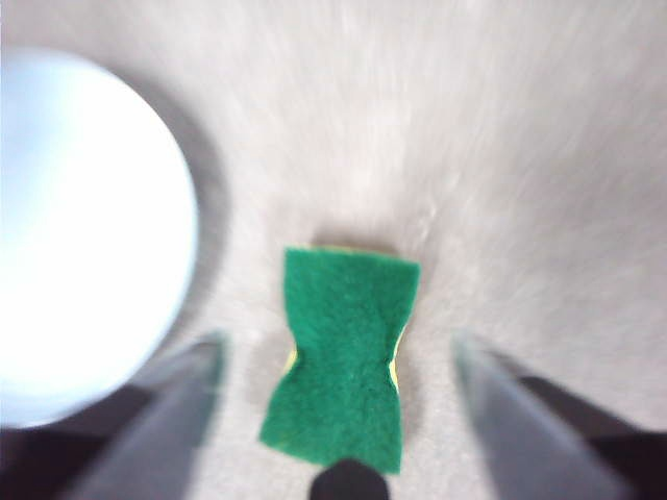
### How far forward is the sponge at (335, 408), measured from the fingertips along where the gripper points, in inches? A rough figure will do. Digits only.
2

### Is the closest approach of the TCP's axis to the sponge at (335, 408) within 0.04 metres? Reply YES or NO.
NO.

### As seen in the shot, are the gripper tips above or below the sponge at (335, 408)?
Above.

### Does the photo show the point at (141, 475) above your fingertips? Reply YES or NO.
NO.

